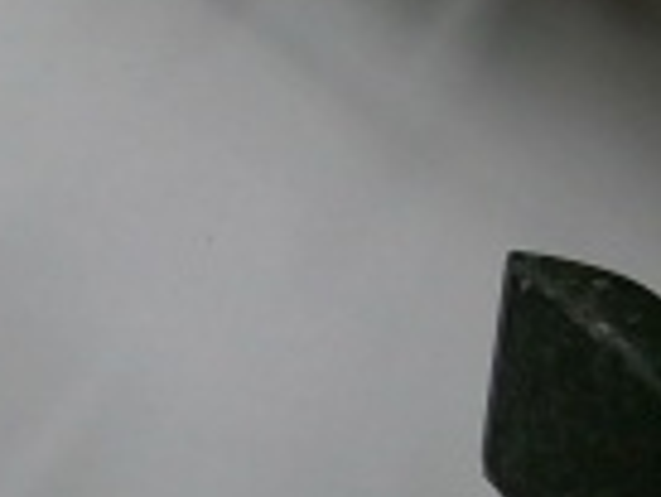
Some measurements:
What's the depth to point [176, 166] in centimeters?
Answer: 20.9 centimetres
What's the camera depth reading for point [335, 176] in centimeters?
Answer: 22.6 centimetres
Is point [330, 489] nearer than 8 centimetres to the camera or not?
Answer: Nope
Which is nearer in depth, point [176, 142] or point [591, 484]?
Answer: Point [591, 484]
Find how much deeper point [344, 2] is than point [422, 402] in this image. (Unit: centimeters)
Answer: 5.0 centimetres
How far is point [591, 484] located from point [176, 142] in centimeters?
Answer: 13.7 centimetres
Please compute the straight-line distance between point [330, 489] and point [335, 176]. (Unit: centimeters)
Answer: 6.9 centimetres
